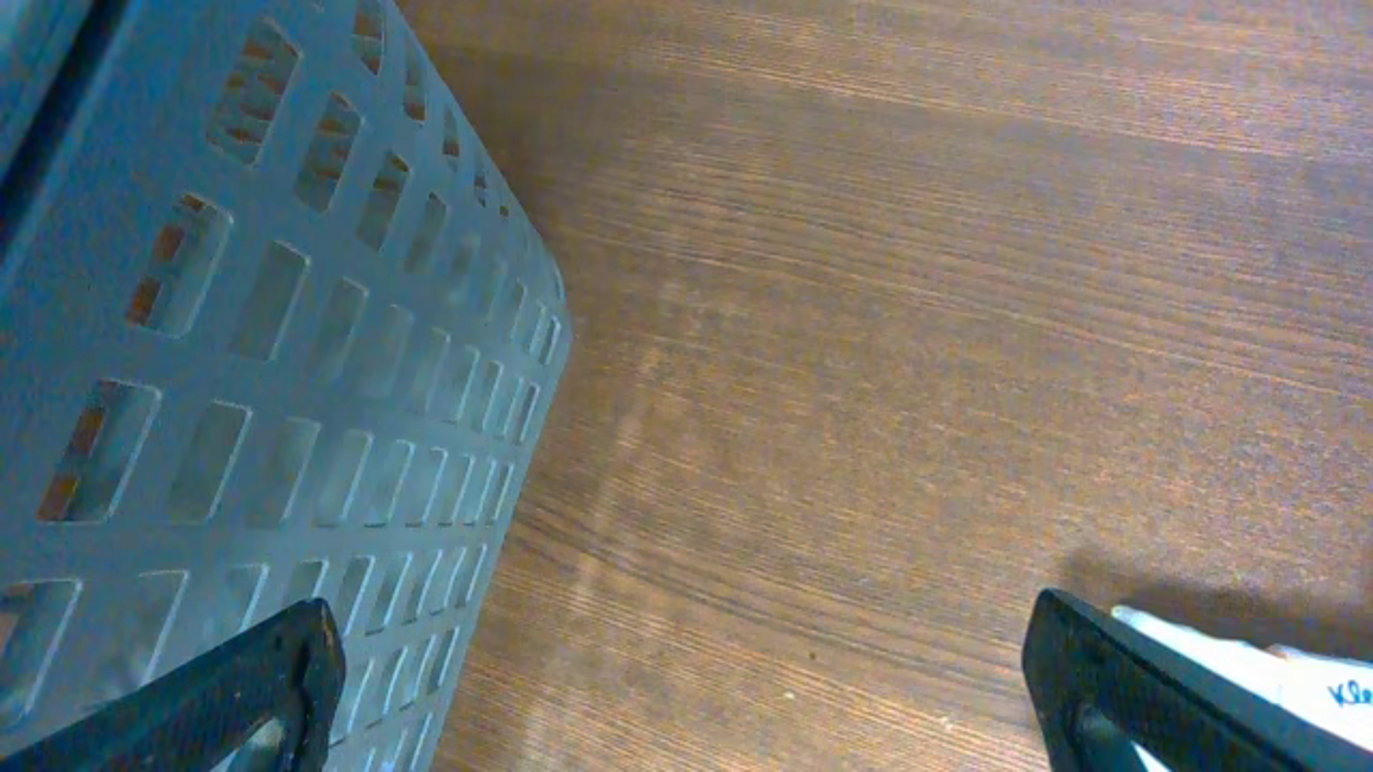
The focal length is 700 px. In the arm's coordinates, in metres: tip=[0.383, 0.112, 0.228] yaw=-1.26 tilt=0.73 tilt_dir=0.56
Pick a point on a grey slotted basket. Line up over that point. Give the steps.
Grey slotted basket: at (288, 333)
Where the gripper would land: (800, 586)
Error right in the picture ≈ -0.101 m
Error up in the picture ≈ 0.061 m
Picture right, in the arm's axes = (cos(yaw), sin(yaw)) = (cos(-1.26), sin(-1.26)) = (0.306, -0.952)
Picture up, in the arm's axes = (-sin(yaw), cos(yaw)) = (0.952, 0.306)
Move = error right × picture right + error up × picture up = -0.101 × (0.306, -0.952) + 0.061 × (0.952, 0.306) = (0.027, 0.115) m
New position = tip + move = (0.383, 0.112) + (0.027, 0.115) = (0.410, 0.227) m
Distance to move = √(0.027² + 0.115²) = 0.118 m
Lined up before the move (within 0.02 m)? 0.118 ≥ 0.02, so no
